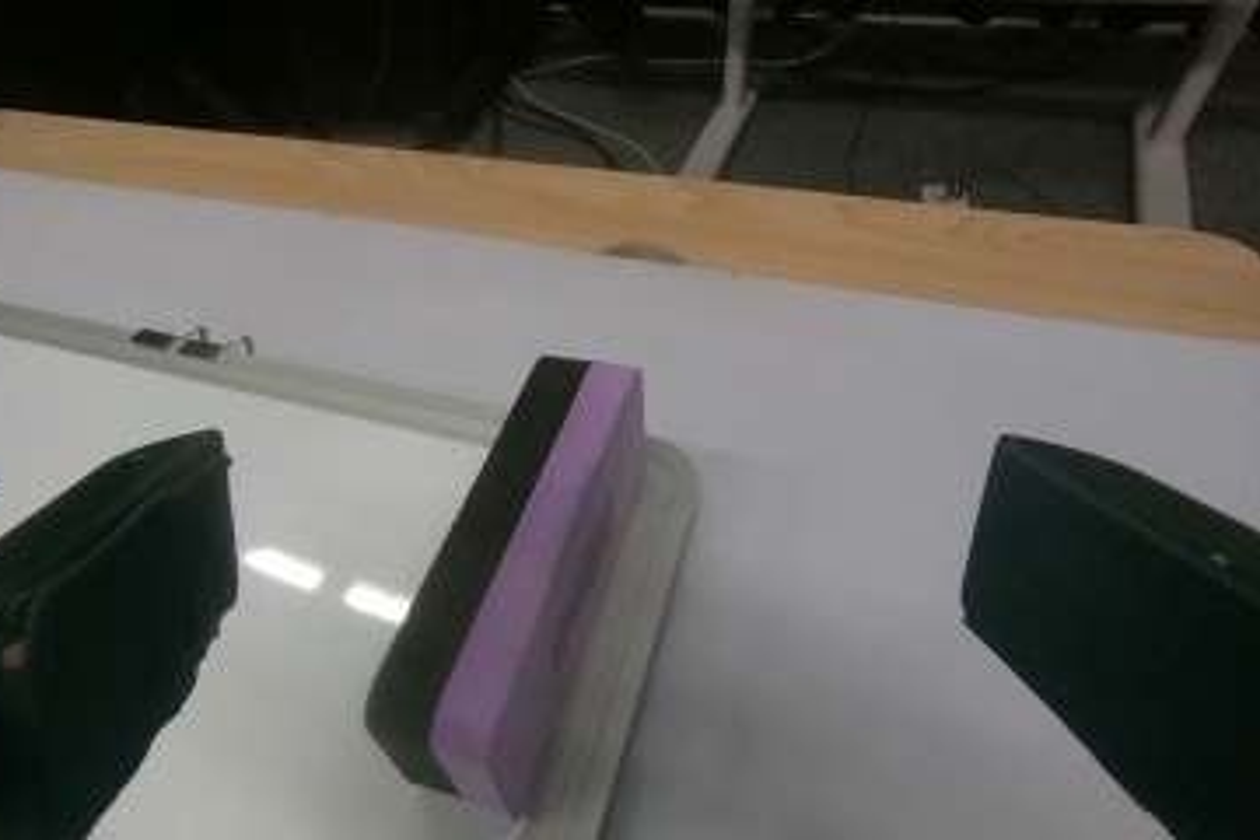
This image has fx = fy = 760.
The eraser @ (523, 586) has a depth from the camera of 16.2cm.
Physically, the eraser @ (523, 586) is about 11.0cm in length.
